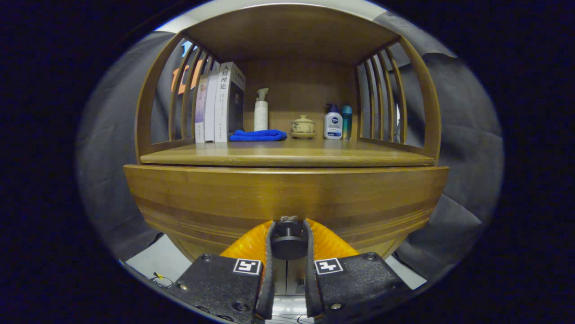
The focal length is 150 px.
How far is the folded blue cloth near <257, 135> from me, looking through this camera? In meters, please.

Depth: 0.356 meters.

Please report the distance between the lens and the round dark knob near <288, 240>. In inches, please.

It's roughly 3.9 inches from the lens.

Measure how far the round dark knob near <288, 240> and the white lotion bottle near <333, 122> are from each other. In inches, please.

Straight line: 17.0 inches.

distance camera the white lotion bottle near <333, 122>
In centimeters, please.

Roughly 44.0 centimeters.

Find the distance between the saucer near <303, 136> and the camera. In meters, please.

Roughly 0.421 meters from the viewpoint.

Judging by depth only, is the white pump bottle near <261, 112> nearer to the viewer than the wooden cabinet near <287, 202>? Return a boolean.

false

